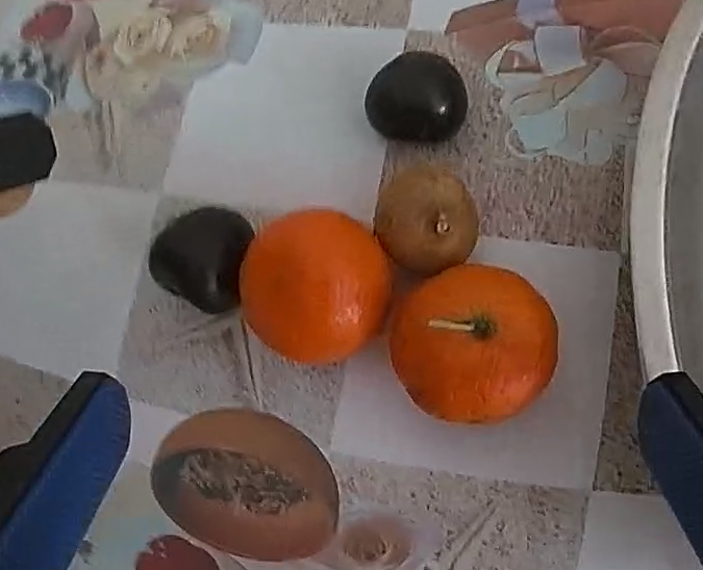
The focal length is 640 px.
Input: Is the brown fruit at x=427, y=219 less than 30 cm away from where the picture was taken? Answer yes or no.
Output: yes
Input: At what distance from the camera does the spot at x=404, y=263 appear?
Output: The camera is 14.8 cm from the spot at x=404, y=263.
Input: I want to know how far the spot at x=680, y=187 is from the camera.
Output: About 13.5 cm from the camera.
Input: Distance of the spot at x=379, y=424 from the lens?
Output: It's 16.0 cm away.
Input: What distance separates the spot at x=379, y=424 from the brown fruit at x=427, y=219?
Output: About 5.4 cm apart.
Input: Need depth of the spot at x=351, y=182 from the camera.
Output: About 17.5 cm from the camera.
